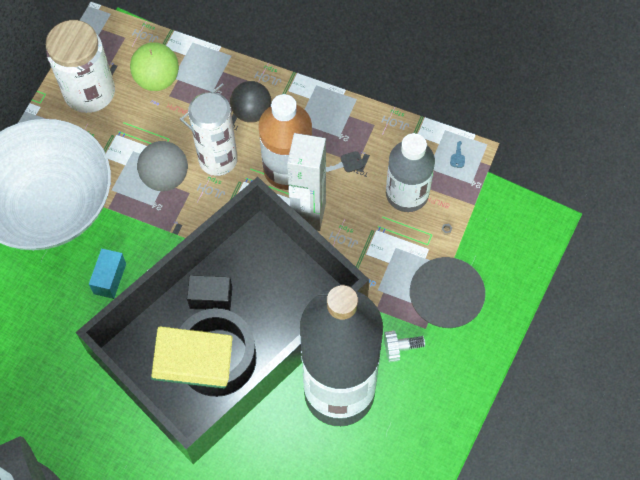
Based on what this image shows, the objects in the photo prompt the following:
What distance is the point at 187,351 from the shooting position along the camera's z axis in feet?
4.371

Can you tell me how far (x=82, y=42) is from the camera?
146.8 centimetres

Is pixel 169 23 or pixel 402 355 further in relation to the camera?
pixel 169 23

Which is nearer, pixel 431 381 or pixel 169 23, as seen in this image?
pixel 431 381

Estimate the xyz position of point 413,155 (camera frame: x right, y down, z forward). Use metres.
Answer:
(0.115, -0.104, 1.392)

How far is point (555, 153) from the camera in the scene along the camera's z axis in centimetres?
235.4

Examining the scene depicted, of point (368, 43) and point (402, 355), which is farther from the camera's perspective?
point (368, 43)

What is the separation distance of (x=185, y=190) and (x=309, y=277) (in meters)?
0.211

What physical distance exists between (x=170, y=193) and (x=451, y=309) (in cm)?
40.5

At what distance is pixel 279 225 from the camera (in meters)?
1.485

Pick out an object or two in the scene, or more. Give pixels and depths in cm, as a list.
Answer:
- box (308,178): 136.2 cm
- bottle (410,174): 141.6 cm

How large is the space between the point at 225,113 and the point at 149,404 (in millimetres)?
371

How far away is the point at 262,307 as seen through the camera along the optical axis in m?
1.446

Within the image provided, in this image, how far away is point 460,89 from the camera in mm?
2420

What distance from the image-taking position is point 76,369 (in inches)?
55.76

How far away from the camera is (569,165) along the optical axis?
2.342 meters

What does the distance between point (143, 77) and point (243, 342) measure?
396 mm

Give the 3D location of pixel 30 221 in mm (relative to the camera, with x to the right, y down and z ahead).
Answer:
(-383, -24, 1498)
